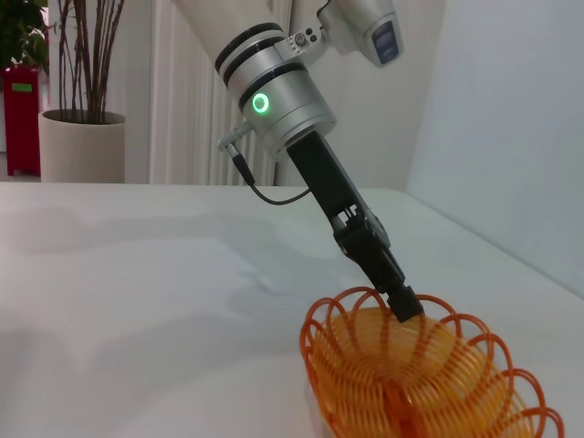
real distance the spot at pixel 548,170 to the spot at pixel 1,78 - 2.98 m
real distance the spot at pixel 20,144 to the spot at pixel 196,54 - 1.69 m
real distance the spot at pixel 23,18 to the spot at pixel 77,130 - 1.08 m
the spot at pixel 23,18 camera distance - 2.79 m
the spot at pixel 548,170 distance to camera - 0.60 m
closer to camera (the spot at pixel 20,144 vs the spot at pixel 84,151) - the spot at pixel 84,151
